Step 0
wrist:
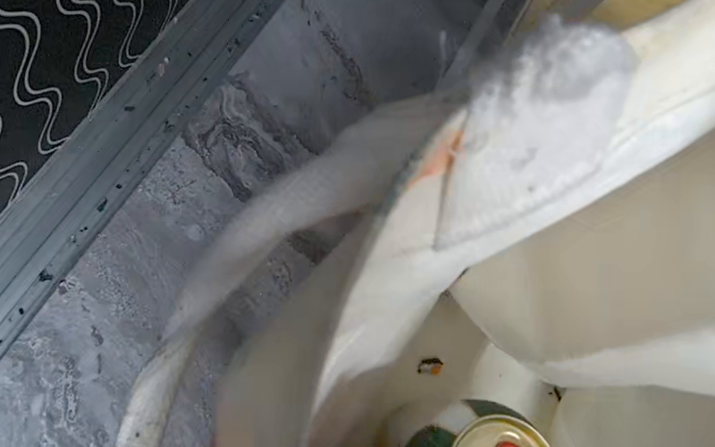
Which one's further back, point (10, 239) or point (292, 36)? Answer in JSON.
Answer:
{"value": "point (292, 36)"}
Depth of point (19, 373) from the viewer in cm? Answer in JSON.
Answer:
{"value_cm": 33.2}
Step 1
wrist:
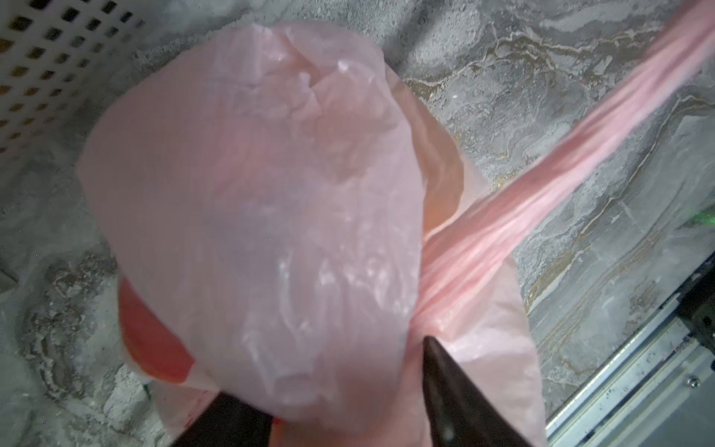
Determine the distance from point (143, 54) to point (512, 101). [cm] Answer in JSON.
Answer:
{"value_cm": 25.6}
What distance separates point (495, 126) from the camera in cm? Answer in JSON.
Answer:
{"value_cm": 18.8}
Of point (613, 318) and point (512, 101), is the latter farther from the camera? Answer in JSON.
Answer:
{"value": false}
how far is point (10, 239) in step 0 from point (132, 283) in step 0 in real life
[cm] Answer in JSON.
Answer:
{"value_cm": 8.5}
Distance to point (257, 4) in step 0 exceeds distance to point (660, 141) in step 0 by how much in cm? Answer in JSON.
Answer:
{"value_cm": 30.1}
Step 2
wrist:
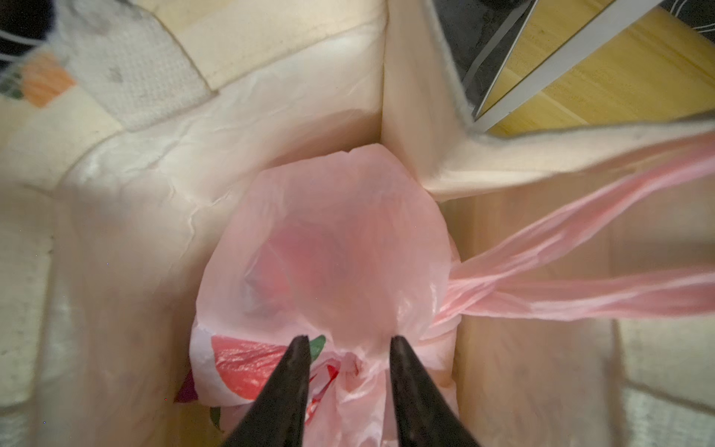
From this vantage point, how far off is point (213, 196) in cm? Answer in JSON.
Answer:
{"value_cm": 14.2}
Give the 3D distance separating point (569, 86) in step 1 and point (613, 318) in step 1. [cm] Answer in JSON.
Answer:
{"value_cm": 19.4}
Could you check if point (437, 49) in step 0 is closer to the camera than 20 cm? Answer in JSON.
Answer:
{"value": false}
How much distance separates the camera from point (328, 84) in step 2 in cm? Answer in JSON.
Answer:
{"value_cm": 10.1}
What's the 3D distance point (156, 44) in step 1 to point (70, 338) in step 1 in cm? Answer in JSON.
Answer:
{"value_cm": 20.9}
